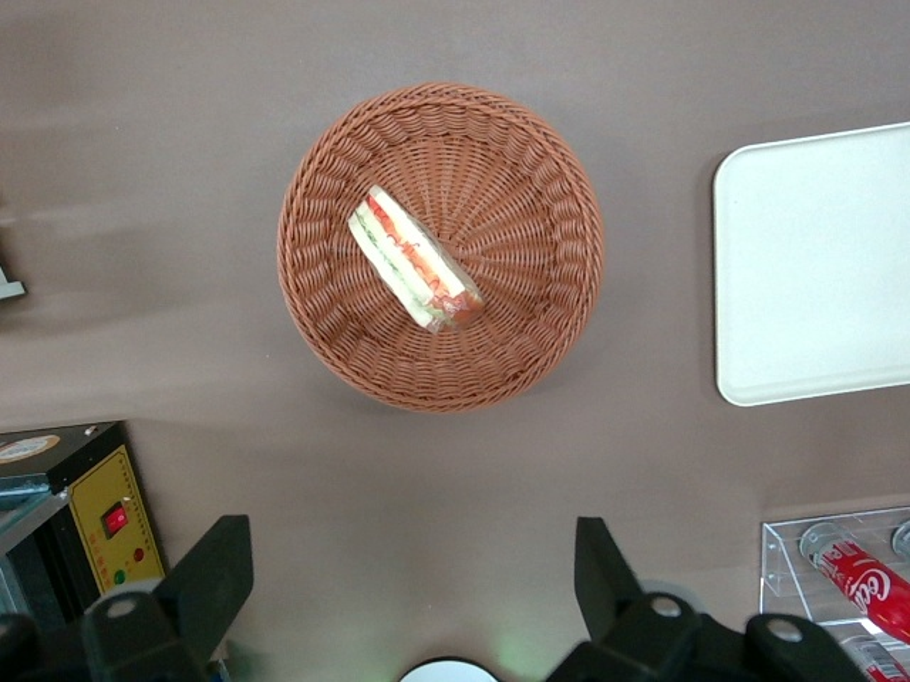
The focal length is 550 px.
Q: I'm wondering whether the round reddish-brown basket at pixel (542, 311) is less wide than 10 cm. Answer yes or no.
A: no
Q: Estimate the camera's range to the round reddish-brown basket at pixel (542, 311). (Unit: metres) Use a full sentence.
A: Looking through the camera, the round reddish-brown basket at pixel (542, 311) is about 0.542 m away.
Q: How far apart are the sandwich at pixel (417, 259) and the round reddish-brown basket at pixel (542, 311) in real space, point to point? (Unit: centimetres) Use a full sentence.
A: The straight-line distance between the sandwich at pixel (417, 259) and the round reddish-brown basket at pixel (542, 311) is 15.3 cm.
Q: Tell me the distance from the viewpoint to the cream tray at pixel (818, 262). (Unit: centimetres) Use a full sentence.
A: From the lens, the cream tray at pixel (818, 262) is about 55.0 cm away.
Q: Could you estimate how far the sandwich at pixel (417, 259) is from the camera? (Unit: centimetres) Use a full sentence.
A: From the viewpoint of this photo, the sandwich at pixel (417, 259) is 45.0 cm away.
